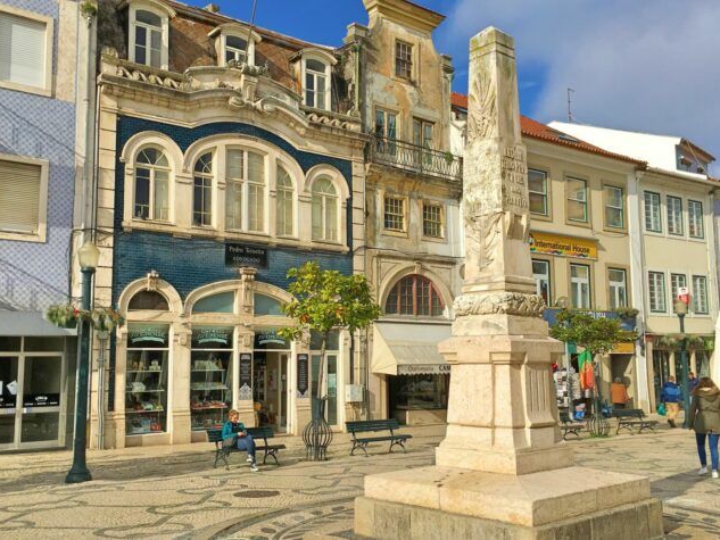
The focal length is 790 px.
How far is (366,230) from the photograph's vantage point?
2313 centimetres

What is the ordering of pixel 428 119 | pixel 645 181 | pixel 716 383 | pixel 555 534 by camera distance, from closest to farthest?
1. pixel 555 534
2. pixel 716 383
3. pixel 428 119
4. pixel 645 181

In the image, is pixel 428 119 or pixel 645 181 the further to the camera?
pixel 645 181

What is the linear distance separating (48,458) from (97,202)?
5839 millimetres

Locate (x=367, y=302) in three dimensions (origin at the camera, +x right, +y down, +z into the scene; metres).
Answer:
(0.17, 0.70, 16.77)

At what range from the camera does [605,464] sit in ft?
47.6

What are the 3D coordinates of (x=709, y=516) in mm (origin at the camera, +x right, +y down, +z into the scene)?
(4052, 2864, 9126)

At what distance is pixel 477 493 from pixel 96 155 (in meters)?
14.3

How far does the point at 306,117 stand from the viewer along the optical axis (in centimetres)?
2176

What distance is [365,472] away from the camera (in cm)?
1391

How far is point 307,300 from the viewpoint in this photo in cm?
1651

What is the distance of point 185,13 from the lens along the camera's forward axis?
69.0 ft

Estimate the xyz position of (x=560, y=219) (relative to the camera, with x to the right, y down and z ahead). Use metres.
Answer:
(7.07, -1.77, 27.75)

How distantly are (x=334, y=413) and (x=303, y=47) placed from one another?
35.9 ft

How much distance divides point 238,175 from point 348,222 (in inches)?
145

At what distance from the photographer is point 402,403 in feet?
77.3

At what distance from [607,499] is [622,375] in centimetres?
2283

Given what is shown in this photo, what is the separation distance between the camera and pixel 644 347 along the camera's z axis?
29085 mm

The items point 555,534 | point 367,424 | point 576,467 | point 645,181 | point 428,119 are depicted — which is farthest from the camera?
point 645,181

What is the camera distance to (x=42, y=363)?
17.5 meters

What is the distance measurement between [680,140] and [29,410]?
27759 mm

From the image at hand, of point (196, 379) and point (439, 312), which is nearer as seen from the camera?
point (196, 379)

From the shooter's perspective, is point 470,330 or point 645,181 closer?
point 470,330
